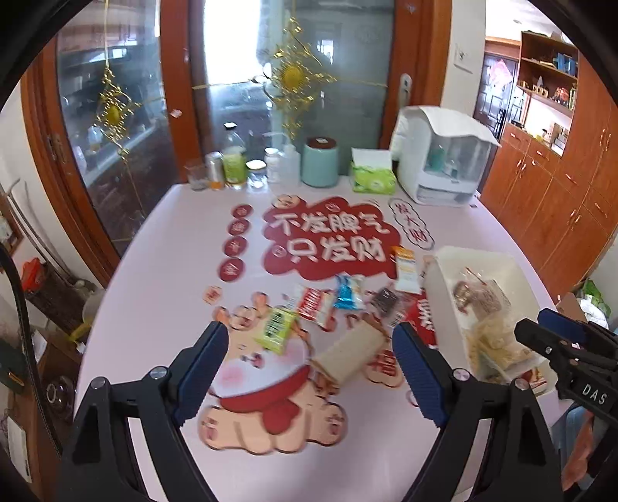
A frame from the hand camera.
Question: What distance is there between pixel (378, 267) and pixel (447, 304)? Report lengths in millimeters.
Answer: 175 millimeters

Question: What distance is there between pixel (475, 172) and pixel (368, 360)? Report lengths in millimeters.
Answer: 647 millimeters

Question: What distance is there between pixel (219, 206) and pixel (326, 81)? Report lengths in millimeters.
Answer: 481 millimeters

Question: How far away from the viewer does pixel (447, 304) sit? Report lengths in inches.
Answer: 12.7 inches

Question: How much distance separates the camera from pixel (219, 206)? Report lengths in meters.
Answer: 0.606 meters

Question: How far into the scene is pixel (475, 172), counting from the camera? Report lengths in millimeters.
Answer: 563 millimeters

